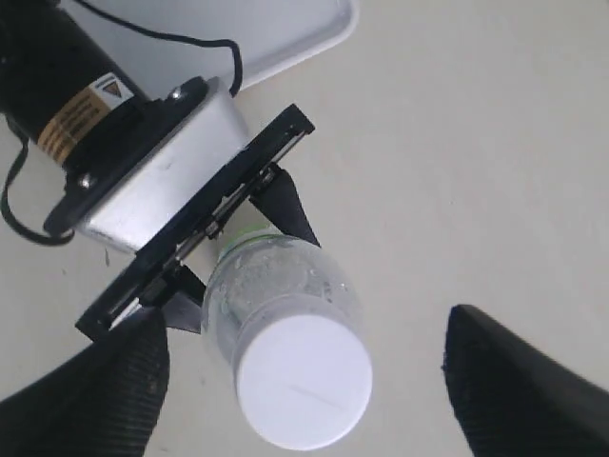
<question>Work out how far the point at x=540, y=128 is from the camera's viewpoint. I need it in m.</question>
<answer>about 0.397 meters</answer>
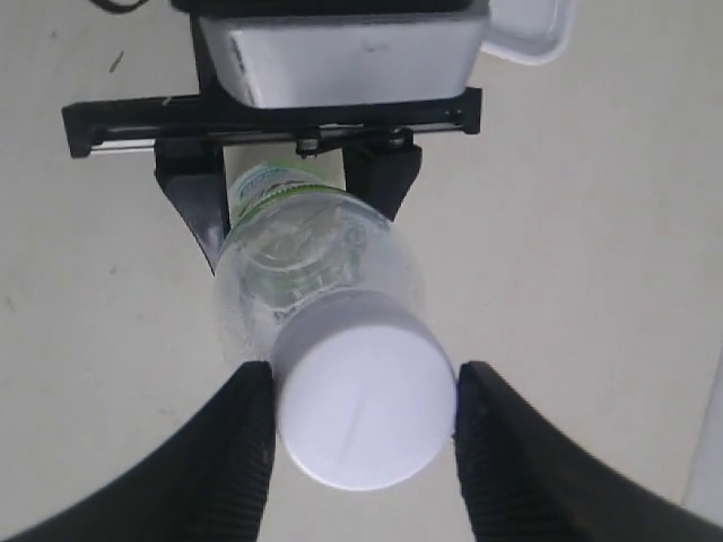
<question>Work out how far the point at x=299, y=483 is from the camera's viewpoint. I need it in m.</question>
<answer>about 0.073 meters</answer>
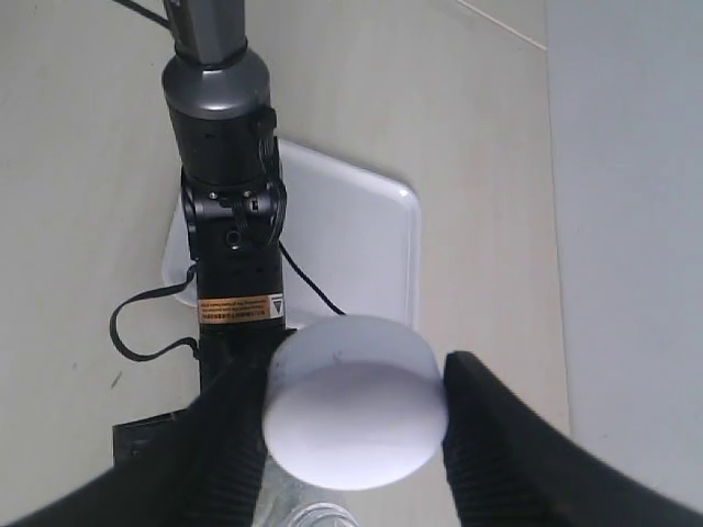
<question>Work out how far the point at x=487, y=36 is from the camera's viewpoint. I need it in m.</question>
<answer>about 0.812 meters</answer>
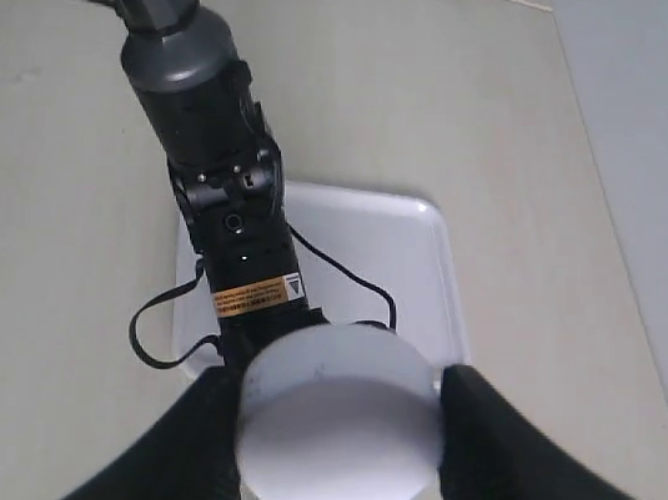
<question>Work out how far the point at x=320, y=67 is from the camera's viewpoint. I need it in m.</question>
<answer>about 0.683 meters</answer>
